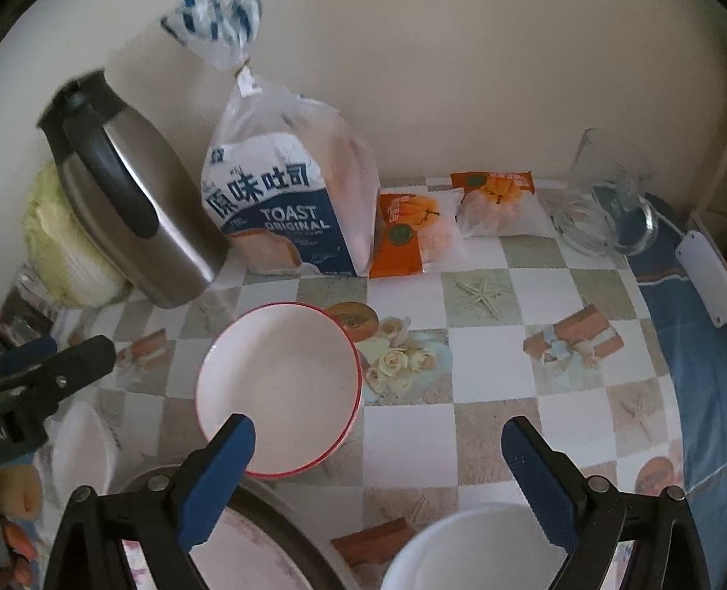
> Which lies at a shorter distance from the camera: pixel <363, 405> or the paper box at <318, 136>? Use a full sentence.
I can't tell, because I don't see any paper box.
> What depth would a depth sensor at the camera report for the red-rimmed white bowl? Tell me briefly.
I'd say 0.231 m.
> I want to know how far pixel <334, 99> is from the camera. Tell me briefly.
The depth is 0.287 m.
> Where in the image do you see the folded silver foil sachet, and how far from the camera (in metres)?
This image doesn't seem to have a folded silver foil sachet in it.
> Checking: how far is pixel <228, 111> from the plain white bowl at <467, 570>? Tell me briefly.
~0.360 m
> In this picture, how far from the camera is pixel <296, 354>? Tell me briefly.
Approximately 0.229 m.
